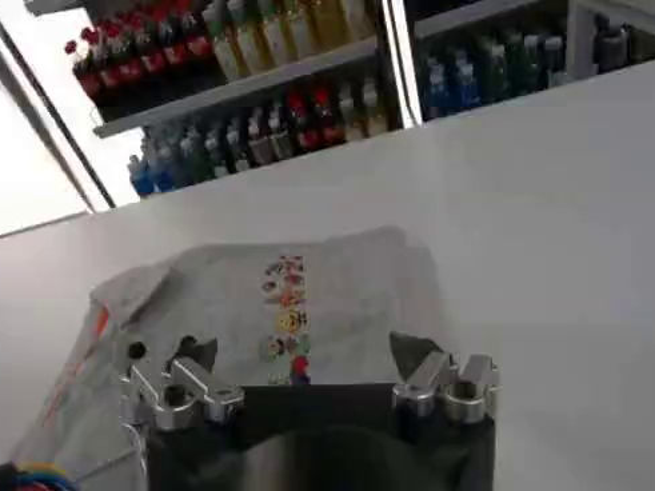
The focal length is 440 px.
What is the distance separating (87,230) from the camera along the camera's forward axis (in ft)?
1.937

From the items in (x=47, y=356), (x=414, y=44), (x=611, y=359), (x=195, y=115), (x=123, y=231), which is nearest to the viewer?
(x=611, y=359)

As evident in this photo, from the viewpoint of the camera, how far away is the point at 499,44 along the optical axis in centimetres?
124.6

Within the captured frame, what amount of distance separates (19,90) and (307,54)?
148.2 cm

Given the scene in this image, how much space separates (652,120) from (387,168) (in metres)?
0.245

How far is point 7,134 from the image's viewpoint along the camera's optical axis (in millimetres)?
2047

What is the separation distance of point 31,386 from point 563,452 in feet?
1.335

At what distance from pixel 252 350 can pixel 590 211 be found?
28.3 cm

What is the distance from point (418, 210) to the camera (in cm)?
41.7

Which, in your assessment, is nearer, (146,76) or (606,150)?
(606,150)

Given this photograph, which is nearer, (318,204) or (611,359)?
(611,359)

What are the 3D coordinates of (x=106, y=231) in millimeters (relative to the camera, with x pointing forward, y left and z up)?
(570, 298, 19)

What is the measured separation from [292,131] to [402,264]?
3.481ft

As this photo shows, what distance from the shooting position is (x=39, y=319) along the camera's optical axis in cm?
44.8

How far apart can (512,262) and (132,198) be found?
221.3 cm

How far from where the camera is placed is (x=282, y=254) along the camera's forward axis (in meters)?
0.419

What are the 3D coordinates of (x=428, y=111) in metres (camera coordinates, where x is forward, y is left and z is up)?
(1.228, -0.272, 0.363)

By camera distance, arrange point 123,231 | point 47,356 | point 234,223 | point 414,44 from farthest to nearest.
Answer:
point 414,44, point 123,231, point 234,223, point 47,356

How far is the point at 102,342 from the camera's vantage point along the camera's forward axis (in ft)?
1.270

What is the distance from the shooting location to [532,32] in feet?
4.066

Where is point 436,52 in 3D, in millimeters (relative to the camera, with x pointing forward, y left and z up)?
(1366, -326, 581)

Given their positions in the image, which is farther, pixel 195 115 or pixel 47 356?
pixel 195 115

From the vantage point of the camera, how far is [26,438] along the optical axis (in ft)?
1.045
